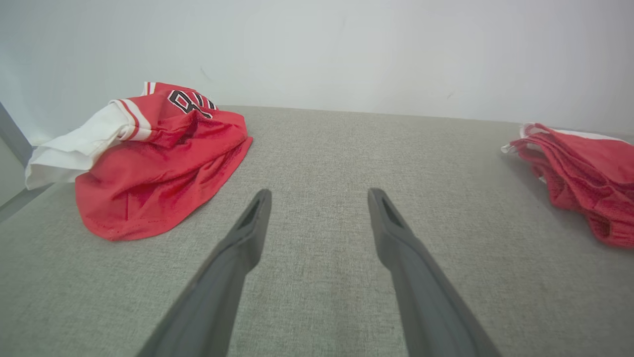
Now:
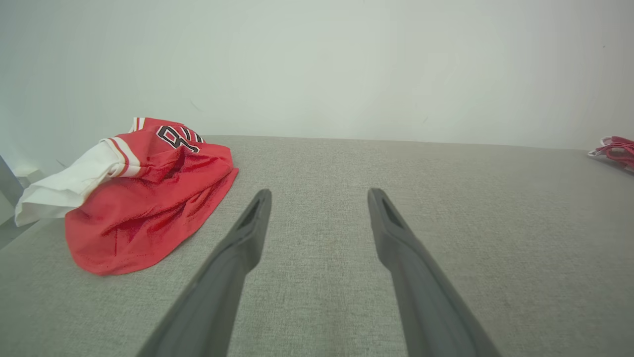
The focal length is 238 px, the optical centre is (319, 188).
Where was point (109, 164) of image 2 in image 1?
[118, 126]
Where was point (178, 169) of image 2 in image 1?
[191, 135]
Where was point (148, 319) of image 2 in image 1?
[160, 286]
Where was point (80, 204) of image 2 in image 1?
[89, 167]
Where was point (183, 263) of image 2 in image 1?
[196, 231]
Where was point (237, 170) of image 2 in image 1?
[251, 139]
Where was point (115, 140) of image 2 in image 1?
[124, 101]
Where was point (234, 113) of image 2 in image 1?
[246, 83]
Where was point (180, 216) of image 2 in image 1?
[193, 183]
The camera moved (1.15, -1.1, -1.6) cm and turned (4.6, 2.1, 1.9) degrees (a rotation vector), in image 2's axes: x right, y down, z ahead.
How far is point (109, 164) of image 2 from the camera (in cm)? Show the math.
In image 1: (118, 126)
Lens distortion: too large to triangulate
Estimated depth ≈ 22.7 cm
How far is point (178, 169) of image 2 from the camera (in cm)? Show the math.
In image 1: (191, 135)
Lens distortion: small
Without the rotation = (191, 135) rotated by (-4.6, -2.1, -1.9) degrees = (180, 158)
Parallax in y = 158 − 169 = -11 px
Pixels from centre = 158 − 188 = -30 px
Depth = (focal length × move down − pixels from centre × move ahead) ÷ parallax = (238 × (-1.1) − (-30) × (-1.6)) ÷ (-11) = (-261.8 − 48) ÷ (-11) = -309.8 ÷ (-11) = 28.2 cm
